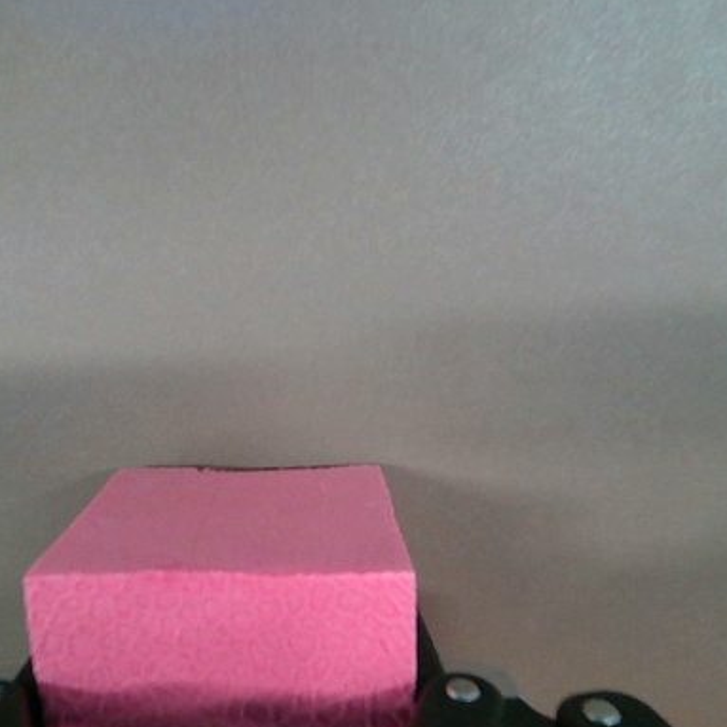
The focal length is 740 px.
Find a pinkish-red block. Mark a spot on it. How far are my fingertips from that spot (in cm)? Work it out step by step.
Where the fingertips would meet: pixel (245, 616), depth ≈ 16.4 cm
Pinkish-red block: pixel (223, 615), depth ≈ 11.2 cm
Ahead = object depth − fingertip depth = 11.2 − 16.4 = -5.2 cm
Right of the fingertips ≈ 0.0 cm
Down from the fingertips ≈ -1.9 cm
Total distance = √(ahead² + right² + down²) = √((-5.2)² + 0.0² + (-1.9)²) = 5.5 cm
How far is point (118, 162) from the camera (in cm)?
16.9
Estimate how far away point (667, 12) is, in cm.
15.5
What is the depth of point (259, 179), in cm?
16.7
